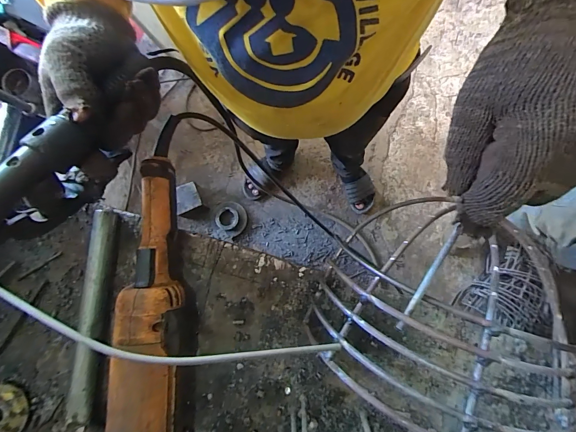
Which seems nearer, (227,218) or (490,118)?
(490,118)

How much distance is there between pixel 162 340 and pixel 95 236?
0.138 meters

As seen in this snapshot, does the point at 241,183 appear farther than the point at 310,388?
Yes

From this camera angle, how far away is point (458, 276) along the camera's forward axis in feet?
3.887

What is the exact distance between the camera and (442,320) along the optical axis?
0.331m

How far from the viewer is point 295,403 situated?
13.44 inches

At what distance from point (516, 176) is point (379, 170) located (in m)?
1.120

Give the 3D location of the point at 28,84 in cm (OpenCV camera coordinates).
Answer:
(-77.4, -39.6, 97.7)

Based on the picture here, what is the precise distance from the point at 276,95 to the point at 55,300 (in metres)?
0.323

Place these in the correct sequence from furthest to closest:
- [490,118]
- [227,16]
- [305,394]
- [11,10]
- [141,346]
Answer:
[11,10]
[305,394]
[141,346]
[227,16]
[490,118]

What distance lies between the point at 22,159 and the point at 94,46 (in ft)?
0.354

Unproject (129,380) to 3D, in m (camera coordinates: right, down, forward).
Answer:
(-0.133, 0.139, 0.290)

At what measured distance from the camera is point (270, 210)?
1253 millimetres

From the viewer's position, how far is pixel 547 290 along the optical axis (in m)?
1.009

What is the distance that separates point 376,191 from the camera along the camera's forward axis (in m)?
1.229

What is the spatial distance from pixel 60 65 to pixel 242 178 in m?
1.021

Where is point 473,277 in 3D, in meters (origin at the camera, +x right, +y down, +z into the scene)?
(0.670, 0.219, 1.155)

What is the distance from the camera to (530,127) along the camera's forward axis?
15.3cm

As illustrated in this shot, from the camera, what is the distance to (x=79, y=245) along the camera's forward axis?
375 millimetres

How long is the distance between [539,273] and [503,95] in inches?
45.32

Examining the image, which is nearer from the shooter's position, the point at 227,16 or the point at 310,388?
the point at 227,16

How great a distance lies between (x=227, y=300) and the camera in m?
0.360

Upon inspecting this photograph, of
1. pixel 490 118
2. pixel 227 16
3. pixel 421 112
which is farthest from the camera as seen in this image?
pixel 421 112
